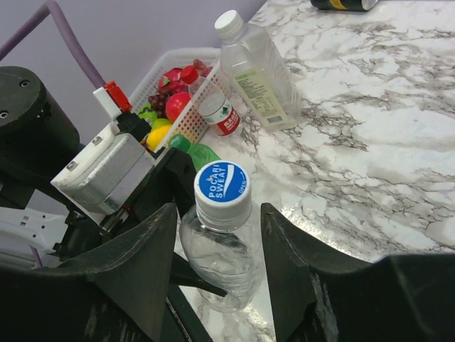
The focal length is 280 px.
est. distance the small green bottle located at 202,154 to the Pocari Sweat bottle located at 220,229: 31.7cm.
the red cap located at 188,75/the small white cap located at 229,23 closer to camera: The small white cap.
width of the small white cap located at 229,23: 3.9cm.
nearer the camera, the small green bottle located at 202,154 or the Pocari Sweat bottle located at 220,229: The Pocari Sweat bottle.
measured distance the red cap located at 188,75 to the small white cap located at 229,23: 12.8cm.
